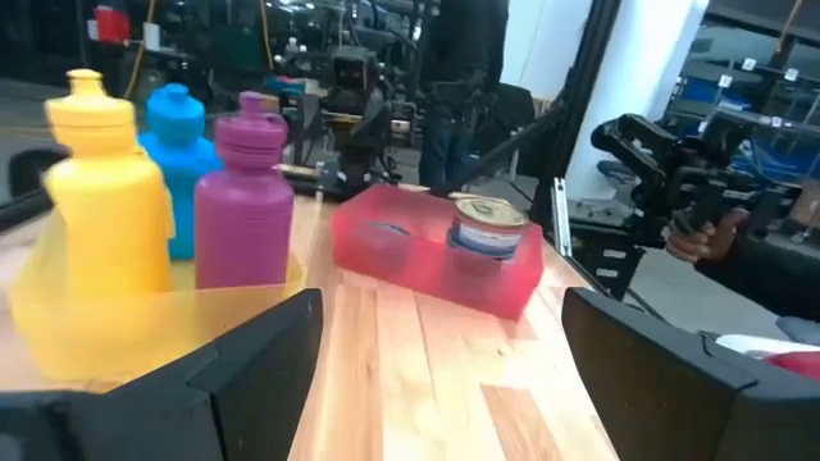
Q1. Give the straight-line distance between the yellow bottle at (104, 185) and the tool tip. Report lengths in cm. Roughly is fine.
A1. About 28 centimetres.

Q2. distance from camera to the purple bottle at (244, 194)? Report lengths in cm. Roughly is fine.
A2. Somewhere near 30 centimetres.

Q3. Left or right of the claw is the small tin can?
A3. Easy: right.

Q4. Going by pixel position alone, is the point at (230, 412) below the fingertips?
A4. Yes.

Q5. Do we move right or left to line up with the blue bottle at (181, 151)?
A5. Left.

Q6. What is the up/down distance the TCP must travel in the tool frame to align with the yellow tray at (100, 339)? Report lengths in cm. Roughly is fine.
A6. Go 11 centimetres down.

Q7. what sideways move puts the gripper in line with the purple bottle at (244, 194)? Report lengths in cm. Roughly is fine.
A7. It's 13 centimetres to the left.

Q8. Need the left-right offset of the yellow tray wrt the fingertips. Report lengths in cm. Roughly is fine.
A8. Estimate: 22 centimetres to the left.

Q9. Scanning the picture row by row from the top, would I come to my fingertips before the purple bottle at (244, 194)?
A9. No.

